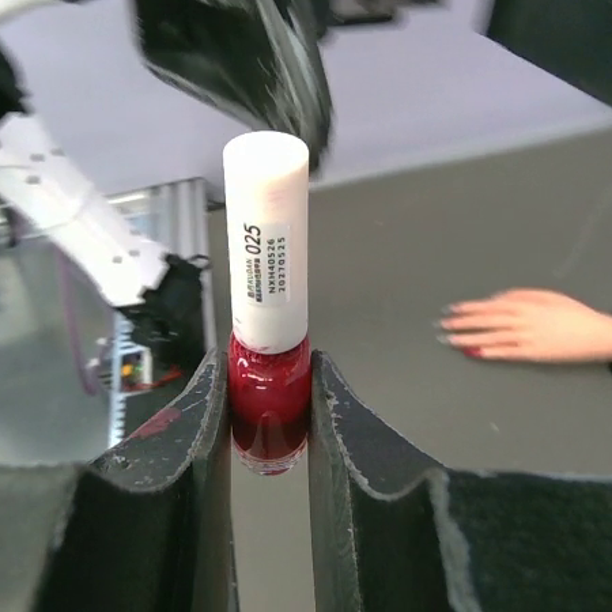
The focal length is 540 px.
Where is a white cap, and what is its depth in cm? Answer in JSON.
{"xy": [264, 162], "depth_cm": 9.1}
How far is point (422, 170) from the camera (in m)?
0.800
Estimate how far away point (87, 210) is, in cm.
47.9
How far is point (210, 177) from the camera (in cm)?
85.4
